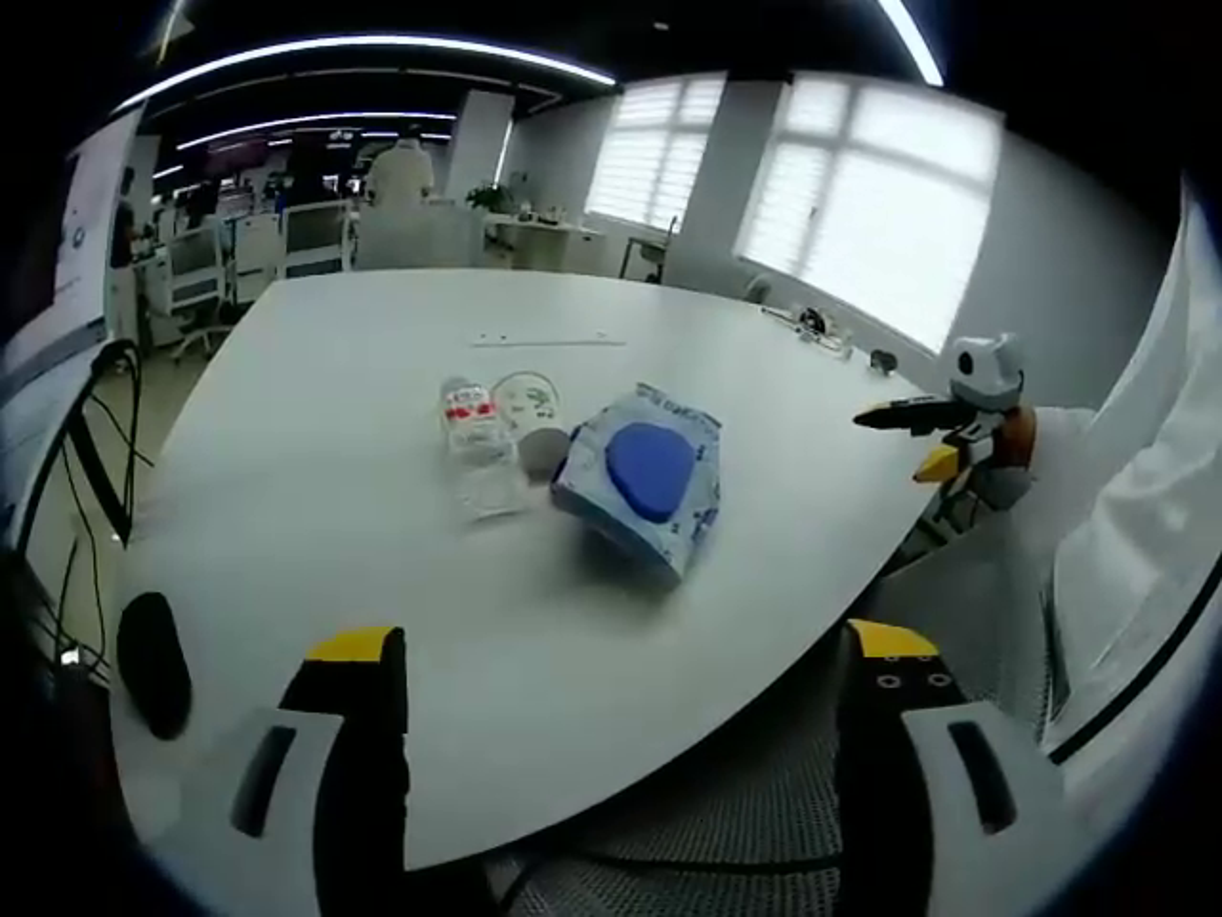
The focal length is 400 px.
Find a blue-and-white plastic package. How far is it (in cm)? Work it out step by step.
Position in the image: (644, 476)
Edges: (575, 436), (716, 509)
Span in the image = √((716 − 575)² + (509 − 436)²) = 159 px
Real span ≈ 13.7 cm
Distance = focal length × real span / span in the image = 400 × 13.7 / 159 = 34.5 cm
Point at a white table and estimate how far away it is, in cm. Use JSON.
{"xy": [285, 476], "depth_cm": 26.8}
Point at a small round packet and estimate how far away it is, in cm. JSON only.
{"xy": [524, 398], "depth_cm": 36.1}
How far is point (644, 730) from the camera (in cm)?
19.8
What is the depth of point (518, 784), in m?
0.15
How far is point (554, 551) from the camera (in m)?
0.30
